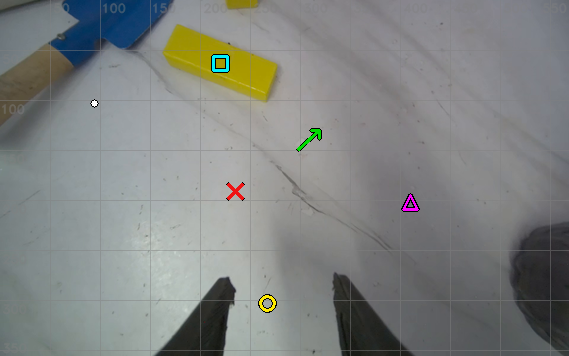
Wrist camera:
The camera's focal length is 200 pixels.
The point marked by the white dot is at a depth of 16 cm.
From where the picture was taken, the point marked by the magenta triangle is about 18 cm away.
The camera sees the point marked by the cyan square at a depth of 17 cm.
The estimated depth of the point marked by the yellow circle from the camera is 15 cm.
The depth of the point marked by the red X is 16 cm.
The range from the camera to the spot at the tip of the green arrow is 18 cm.
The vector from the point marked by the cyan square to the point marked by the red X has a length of 10 cm.
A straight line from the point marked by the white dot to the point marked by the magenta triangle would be 28 cm long.
